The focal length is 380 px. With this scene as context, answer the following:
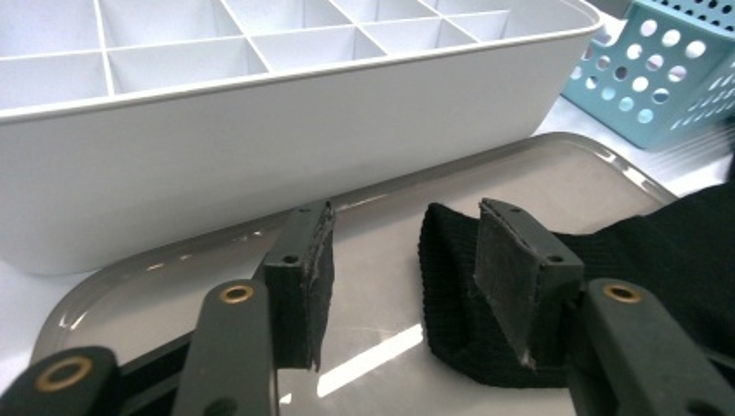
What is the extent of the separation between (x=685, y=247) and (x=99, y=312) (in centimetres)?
26.6

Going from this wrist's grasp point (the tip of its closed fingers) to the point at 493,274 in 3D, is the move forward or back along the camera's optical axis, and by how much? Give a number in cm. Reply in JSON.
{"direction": "back", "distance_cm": 2.2}

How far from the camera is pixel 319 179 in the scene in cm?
17.2

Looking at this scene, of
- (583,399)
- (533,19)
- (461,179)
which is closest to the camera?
(583,399)

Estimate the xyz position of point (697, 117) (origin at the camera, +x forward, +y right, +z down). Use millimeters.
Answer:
(263, 232, -64)

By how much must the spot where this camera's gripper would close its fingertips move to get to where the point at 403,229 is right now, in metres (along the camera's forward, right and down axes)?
(0.073, 0.008, 0.003)

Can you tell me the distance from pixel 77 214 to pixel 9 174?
23 mm

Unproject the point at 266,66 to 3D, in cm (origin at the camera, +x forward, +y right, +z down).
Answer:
(16.5, -4.5, -6.2)

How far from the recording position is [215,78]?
0.627 ft

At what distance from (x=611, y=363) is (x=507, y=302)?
0.029m

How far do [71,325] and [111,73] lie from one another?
0.099 metres

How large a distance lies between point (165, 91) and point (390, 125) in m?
0.091

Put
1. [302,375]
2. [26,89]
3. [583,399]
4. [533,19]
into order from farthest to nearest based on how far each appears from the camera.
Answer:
[533,19] → [26,89] → [302,375] → [583,399]

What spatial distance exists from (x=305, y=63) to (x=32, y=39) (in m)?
0.150

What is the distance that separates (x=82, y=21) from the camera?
0.692 ft

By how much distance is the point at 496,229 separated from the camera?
9.1 cm

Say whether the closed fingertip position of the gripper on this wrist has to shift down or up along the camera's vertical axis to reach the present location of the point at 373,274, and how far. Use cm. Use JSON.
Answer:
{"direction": "down", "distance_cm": 2.2}

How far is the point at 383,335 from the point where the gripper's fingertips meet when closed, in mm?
55

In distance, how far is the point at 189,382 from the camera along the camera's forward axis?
48mm

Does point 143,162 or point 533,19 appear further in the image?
point 533,19

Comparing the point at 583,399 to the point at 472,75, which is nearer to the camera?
the point at 583,399

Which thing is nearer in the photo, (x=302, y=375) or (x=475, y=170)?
(x=302, y=375)

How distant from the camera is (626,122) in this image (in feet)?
0.870

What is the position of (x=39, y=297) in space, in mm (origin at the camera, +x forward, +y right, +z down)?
(141, -125, 34)

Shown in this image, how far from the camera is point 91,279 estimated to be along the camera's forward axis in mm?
144

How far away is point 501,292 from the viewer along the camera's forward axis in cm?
8.6

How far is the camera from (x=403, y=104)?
161mm
